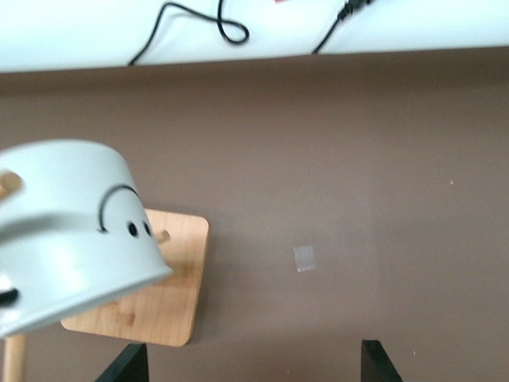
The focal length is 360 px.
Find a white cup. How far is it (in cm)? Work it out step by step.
Pixel: (69, 241)
Endpoints: (23, 146), (84, 310)
Apparent size = √((84 - 23)² + (310 - 146)²) = 175 px
Physical size ≈ 9.0 cm
Distance = focal length · physical size / apparent size = 360 · 9.0 / 175 = 18.5 cm
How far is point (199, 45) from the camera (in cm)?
51.9
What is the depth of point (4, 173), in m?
0.135
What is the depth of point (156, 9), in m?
0.529
